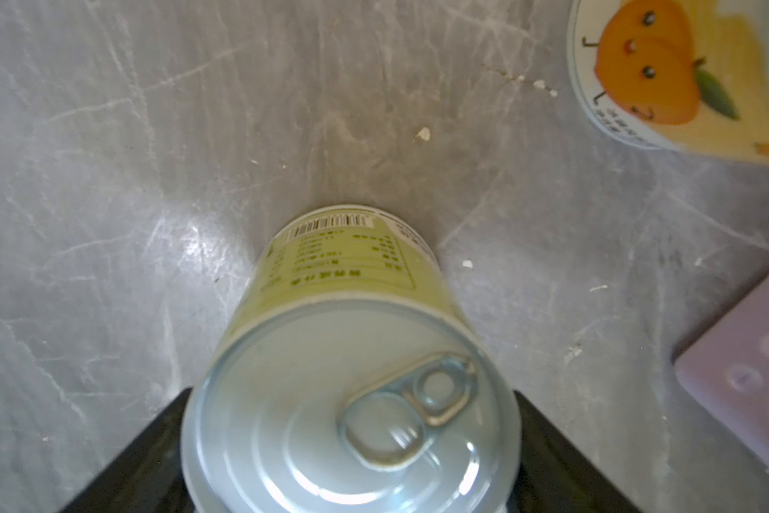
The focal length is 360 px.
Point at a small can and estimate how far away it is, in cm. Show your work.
Position in the image: (412, 452)
Endpoints: (209, 372), (498, 372)
Apparent size = 498 - 209 = 289 px
Actual size ~ 5.7 cm
Depth = focal length * actual size / apparent size = 360 * 5.7 / 289 = 7.1 cm
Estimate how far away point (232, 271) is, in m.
0.140
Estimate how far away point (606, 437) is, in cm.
16.2
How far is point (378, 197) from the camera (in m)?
0.134
